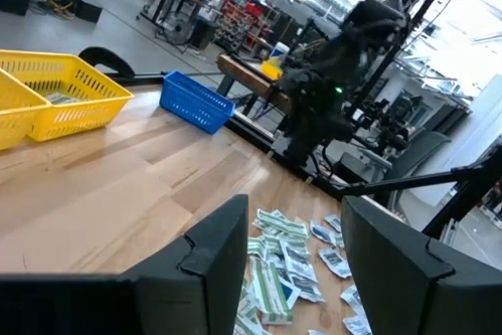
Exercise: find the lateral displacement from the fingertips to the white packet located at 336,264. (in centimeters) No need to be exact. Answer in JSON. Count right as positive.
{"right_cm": 10}
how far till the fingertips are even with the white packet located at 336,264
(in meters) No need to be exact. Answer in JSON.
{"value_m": 0.31}
